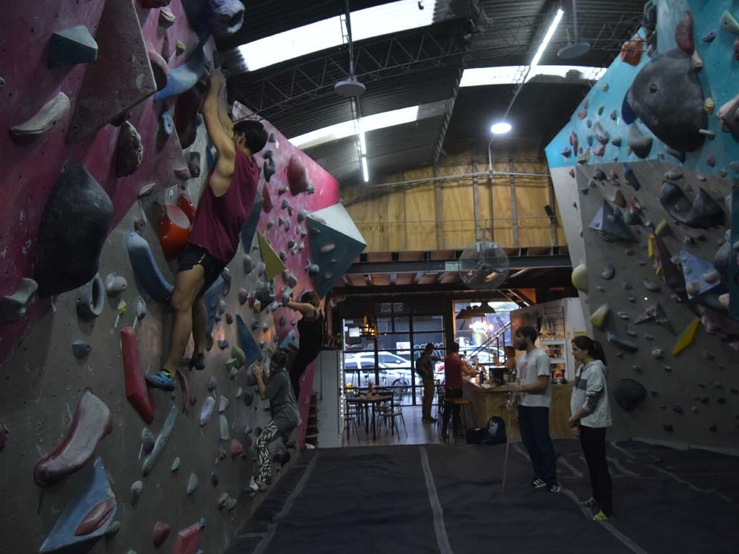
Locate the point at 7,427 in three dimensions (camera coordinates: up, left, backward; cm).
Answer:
(-34, 82, -133)

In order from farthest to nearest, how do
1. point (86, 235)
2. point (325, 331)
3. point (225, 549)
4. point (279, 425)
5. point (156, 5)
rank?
point (325, 331) → point (279, 425) → point (225, 549) → point (156, 5) → point (86, 235)

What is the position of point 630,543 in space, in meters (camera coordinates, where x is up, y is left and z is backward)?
(-1.41, -1.38, -3.03)

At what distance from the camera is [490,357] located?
1532 centimetres

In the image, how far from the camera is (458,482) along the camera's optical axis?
449 cm

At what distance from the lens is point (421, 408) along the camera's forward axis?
13336 millimetres

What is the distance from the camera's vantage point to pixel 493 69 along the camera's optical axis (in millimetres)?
9659

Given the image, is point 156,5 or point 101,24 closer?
point 101,24

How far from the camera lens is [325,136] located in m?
9.99

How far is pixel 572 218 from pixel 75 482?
5.51 metres

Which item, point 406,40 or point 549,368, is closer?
point 549,368

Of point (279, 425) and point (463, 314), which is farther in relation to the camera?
point (463, 314)

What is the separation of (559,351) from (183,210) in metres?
8.36

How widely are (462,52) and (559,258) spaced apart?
3986mm

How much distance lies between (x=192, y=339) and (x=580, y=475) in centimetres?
347

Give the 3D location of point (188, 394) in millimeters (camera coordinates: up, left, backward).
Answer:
(-503, 775, -2496)

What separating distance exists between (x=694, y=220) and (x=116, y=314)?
12.2 feet

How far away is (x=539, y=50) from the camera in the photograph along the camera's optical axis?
852 centimetres

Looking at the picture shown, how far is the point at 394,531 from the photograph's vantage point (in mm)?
3343

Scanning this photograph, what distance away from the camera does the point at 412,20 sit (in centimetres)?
747

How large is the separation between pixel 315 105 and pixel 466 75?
9.56 feet

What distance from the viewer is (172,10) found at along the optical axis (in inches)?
77.1

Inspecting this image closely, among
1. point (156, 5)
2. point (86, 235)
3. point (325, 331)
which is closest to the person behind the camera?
point (86, 235)
